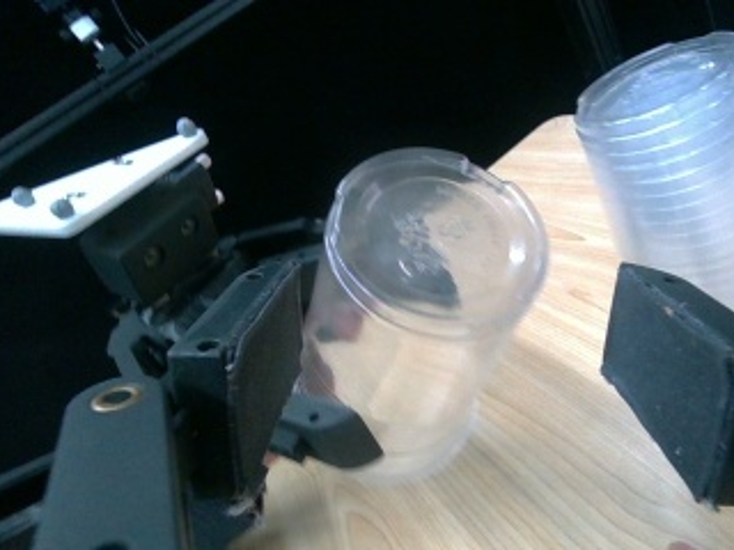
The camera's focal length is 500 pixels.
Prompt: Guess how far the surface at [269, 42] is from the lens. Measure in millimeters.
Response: 1076 mm

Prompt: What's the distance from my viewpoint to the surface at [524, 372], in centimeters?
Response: 33.3 cm

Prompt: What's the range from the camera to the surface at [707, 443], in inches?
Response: 2.7 in

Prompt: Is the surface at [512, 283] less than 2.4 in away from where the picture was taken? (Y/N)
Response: N

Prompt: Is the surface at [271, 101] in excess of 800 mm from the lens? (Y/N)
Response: Y

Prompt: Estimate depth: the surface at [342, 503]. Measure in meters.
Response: 0.337 m

